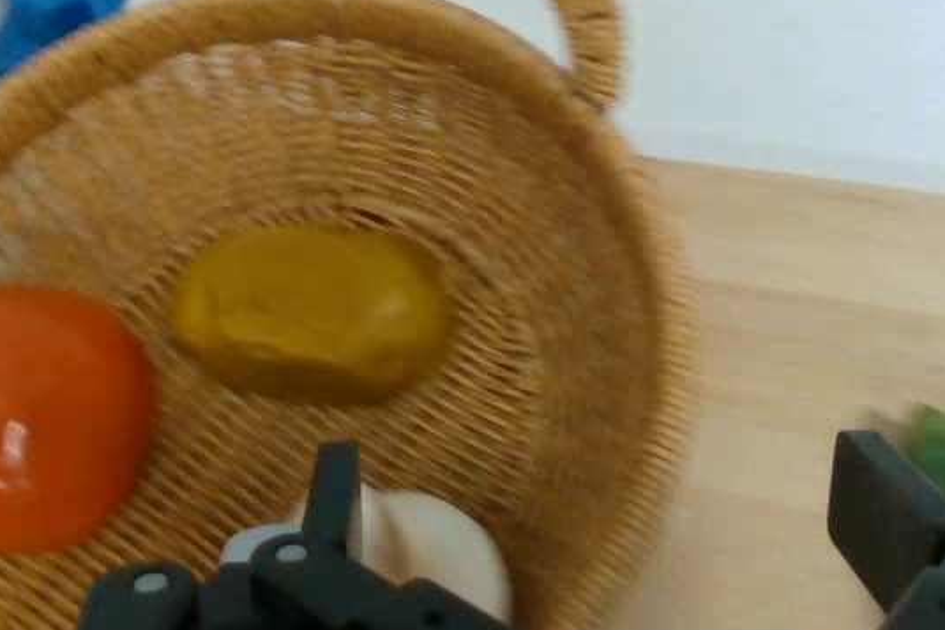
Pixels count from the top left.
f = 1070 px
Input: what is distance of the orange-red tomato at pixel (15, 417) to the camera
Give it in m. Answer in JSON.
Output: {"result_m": 0.32}
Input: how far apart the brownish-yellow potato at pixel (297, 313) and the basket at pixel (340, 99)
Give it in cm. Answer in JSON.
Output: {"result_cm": 9}
